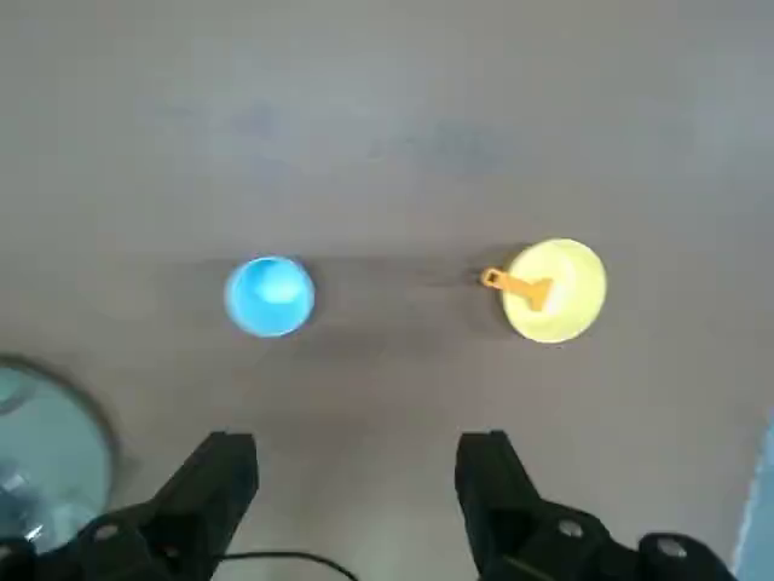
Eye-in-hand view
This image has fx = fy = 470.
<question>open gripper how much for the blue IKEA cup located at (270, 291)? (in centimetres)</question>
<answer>Just about 8.4 centimetres.</answer>
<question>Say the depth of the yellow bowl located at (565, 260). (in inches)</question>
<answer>The camera is 21.9 inches from the yellow bowl located at (565, 260).</answer>
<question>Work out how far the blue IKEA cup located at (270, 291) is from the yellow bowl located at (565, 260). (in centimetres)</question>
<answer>It comes to 34.4 centimetres.</answer>
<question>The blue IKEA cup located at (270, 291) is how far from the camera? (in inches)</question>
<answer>Estimated at 20.1 inches.</answer>
